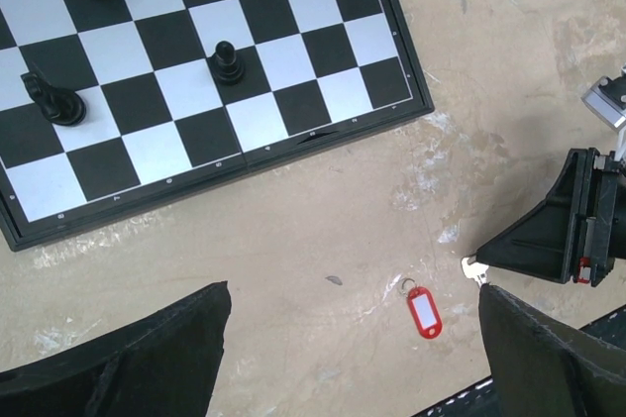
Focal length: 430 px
The forward distance from the fingertips along the gripper's axis to the red plastic tag at [421, 302] is 11.7 cm.
With the gripper as reference, the red plastic tag at [421, 302] sits to the right.
